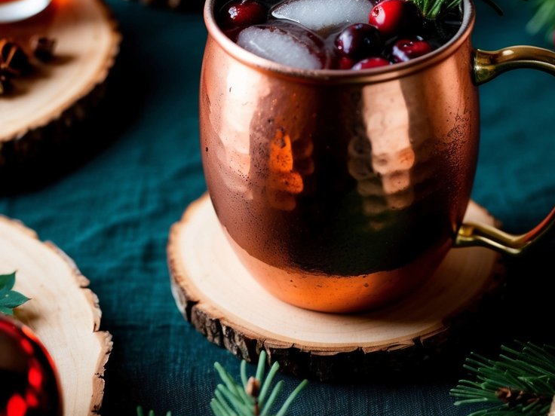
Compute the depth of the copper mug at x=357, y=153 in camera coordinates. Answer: It's about 18.8 in away.
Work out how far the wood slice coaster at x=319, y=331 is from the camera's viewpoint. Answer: I'd say 20.1 in.
